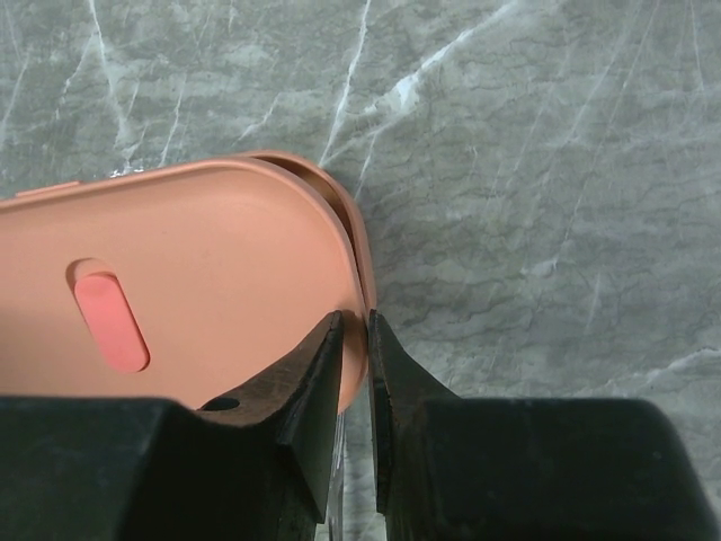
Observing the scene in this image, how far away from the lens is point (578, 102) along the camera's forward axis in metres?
0.197

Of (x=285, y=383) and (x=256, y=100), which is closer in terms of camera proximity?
(x=285, y=383)

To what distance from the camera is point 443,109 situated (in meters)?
0.204

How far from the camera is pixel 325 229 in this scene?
5.54 inches

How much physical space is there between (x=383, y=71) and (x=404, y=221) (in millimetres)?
70

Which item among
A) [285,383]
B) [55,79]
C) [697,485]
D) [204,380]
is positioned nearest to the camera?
[697,485]

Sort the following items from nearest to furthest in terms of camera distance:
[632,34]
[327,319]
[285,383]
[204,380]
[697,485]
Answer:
1. [697,485]
2. [285,383]
3. [327,319]
4. [204,380]
5. [632,34]

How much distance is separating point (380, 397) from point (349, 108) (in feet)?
0.528

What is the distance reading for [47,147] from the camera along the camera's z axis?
225mm

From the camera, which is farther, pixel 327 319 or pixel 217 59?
pixel 217 59

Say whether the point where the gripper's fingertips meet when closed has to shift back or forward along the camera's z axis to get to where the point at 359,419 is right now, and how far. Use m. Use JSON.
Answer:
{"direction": "forward", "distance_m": 0.074}

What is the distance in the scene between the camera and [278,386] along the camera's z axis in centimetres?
8.5

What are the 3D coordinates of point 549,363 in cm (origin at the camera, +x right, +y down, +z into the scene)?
(8.6, 4.6, 21.1)

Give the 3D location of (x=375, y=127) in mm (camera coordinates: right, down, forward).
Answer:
(3, -66, 207)

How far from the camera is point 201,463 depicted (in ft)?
0.134

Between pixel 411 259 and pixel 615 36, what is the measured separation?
13.3cm

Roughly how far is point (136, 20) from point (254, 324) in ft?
0.556

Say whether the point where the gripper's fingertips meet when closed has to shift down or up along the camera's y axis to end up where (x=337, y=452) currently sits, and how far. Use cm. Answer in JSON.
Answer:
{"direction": "down", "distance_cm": 7.6}

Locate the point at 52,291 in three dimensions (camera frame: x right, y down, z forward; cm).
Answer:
(-11.3, 0.8, 15.7)

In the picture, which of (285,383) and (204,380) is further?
(204,380)

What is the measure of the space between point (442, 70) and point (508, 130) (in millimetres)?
41

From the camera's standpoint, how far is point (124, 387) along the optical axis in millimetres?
168

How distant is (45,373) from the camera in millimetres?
170

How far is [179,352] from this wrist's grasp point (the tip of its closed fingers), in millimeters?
65

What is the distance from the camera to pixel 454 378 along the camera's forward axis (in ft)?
0.709

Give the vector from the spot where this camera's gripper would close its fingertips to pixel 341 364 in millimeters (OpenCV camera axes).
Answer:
(-3, 13, -5)

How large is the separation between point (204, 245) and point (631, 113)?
0.189m
